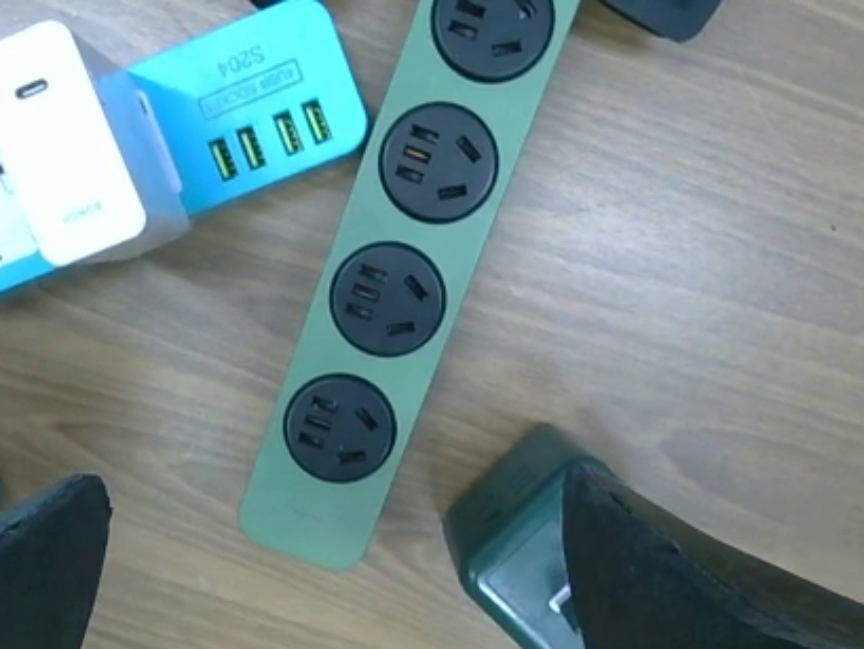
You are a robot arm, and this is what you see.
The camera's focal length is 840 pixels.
(1) If you push the white plug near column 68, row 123 sideways from its left side, as seen from the camera, does it move away from the gripper or toward the gripper?
Solution: Toward the gripper.
(2) Is it false that the white plug sits left of the photo's centre?
Solution: No.
